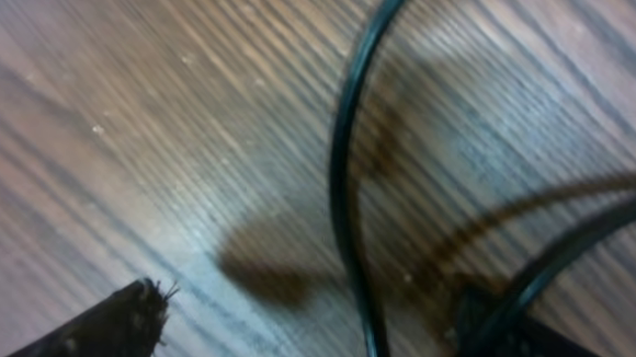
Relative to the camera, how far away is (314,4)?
0.327ft

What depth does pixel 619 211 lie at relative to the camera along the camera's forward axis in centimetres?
8.8

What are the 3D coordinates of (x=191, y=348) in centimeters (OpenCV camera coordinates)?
(-4.3, 5.8, 12.1)

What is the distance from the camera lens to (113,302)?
0.076 meters

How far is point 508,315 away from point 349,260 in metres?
0.044

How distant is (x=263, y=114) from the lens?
107 mm

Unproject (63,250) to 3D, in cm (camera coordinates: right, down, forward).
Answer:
(-9.4, 2.6, 13.0)

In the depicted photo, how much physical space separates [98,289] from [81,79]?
7.5 centimetres

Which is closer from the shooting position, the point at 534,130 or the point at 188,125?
the point at 534,130

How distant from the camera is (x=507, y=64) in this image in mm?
90

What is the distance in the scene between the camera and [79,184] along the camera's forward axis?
12.5cm

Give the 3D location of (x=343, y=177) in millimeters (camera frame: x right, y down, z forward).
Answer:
(7, 0, 103)

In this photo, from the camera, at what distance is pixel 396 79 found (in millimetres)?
97

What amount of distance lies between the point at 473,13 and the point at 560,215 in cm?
5.7

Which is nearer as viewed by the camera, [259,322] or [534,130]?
[534,130]

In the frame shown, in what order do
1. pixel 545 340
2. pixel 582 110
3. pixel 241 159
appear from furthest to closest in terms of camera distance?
pixel 241 159 → pixel 582 110 → pixel 545 340

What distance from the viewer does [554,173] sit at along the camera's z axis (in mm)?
91

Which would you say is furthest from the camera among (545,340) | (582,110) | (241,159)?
(241,159)

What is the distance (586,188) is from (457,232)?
3.3 centimetres

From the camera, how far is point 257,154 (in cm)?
10.8

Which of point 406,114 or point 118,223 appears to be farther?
point 118,223

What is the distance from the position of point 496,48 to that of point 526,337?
0.068 meters

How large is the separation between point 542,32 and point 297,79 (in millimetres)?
64
